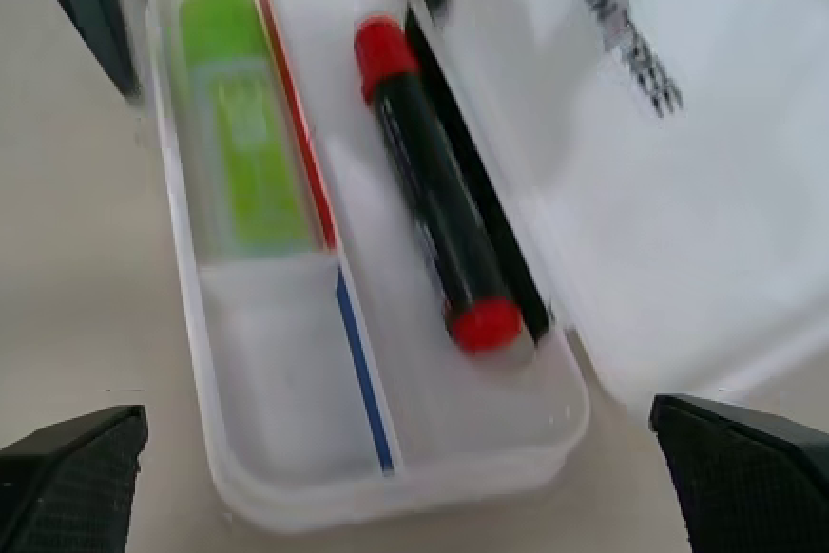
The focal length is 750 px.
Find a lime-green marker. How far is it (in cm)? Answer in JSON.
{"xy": [259, 190], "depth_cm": 19.7}
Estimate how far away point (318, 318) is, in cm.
20.4
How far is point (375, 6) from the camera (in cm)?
25.7
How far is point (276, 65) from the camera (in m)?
0.225
